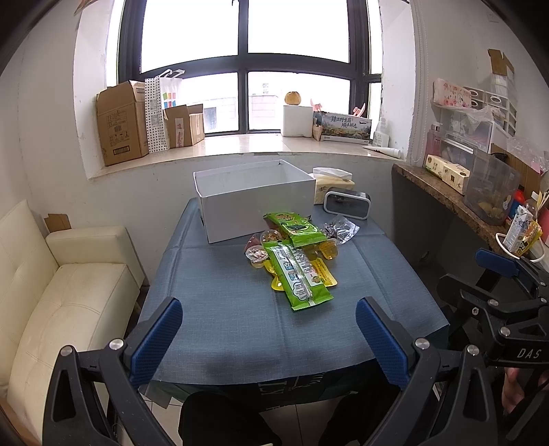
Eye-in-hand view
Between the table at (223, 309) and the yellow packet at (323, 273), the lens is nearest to the table.
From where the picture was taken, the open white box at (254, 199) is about 472 mm away.
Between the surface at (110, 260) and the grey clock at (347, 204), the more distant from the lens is the surface at (110, 260).
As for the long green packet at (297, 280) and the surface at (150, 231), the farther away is the surface at (150, 231).
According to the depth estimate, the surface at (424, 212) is 956 mm from the camera.
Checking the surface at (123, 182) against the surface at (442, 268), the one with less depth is the surface at (123, 182).
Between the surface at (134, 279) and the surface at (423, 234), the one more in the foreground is the surface at (134, 279).
